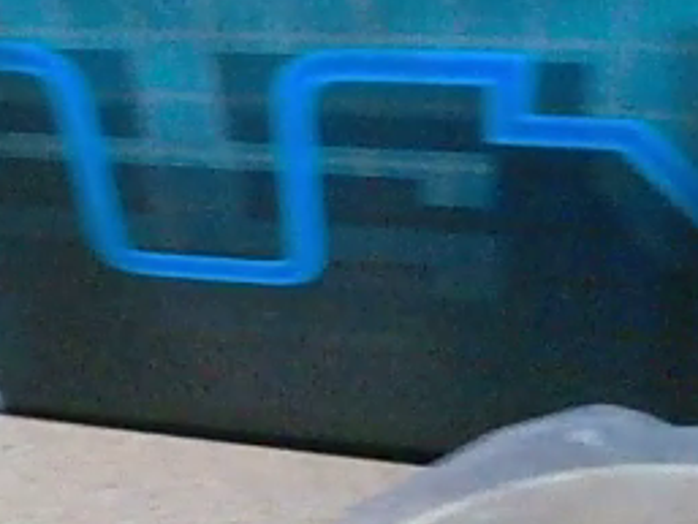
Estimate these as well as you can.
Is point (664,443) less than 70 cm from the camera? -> Yes.
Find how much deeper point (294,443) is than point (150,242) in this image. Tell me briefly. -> Something like 9.9 cm.
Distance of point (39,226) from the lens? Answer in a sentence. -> The depth is 60.3 cm.
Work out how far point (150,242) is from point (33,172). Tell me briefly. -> Looks like 7.6 cm.
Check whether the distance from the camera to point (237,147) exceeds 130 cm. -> No.
